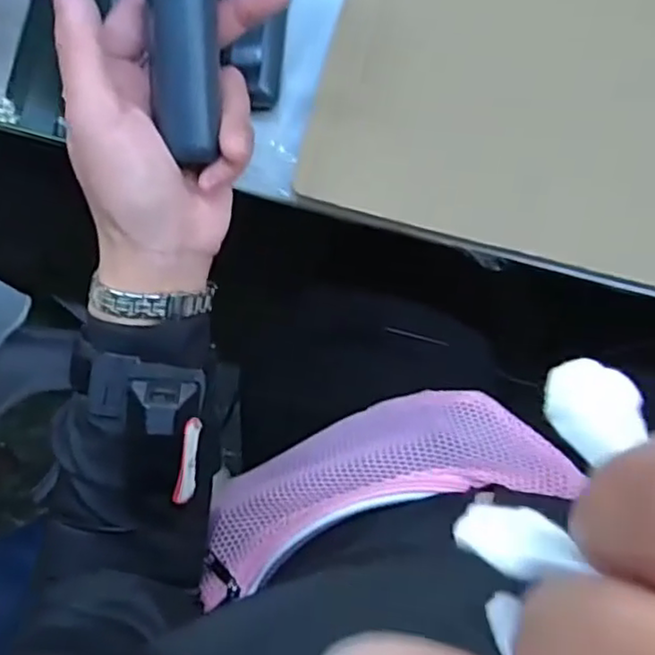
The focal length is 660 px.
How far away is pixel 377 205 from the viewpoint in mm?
393

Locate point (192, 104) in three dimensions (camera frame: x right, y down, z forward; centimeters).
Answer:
(-6.3, -10.5, 30.4)

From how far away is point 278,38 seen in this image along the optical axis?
1.267 feet

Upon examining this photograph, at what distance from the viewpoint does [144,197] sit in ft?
0.97

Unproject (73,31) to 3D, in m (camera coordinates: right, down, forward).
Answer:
(-0.108, -0.126, 0.276)

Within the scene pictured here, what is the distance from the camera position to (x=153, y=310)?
1.047ft

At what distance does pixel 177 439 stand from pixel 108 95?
0.15 meters

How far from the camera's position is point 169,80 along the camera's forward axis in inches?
11.76

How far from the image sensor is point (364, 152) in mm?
391

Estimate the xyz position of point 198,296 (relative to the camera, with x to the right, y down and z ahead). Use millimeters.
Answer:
(-67, -16, 336)

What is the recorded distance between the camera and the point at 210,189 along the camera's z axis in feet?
1.04

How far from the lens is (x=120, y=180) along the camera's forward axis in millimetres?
288

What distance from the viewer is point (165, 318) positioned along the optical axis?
0.32 metres
